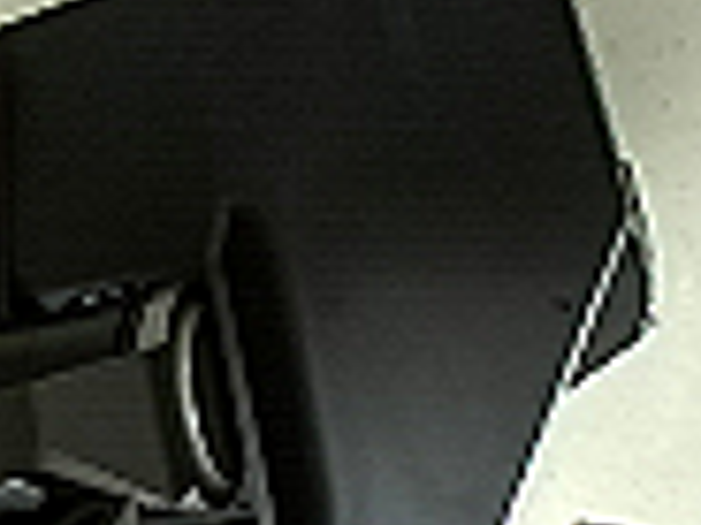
Given 80 cm, is point (26,117) nearer the camera than that? (Y/N) Y
Compute the depth of point (224,87) in camera coordinates. 41.9 cm
Tell me the distance between the camera and point (270,452). 38.8 cm
Please report the distance between the lens and point (369,239). 40.3 cm
How long would a straight line from point (270,452) to point (369,239) be? 13.4 cm
Is the camera more than 60 cm away from point (247,209)? (Y/N) N
Range to point (491,216)? 40.1 cm
How distant is point (224,87) from point (491,26)? 16.1 cm
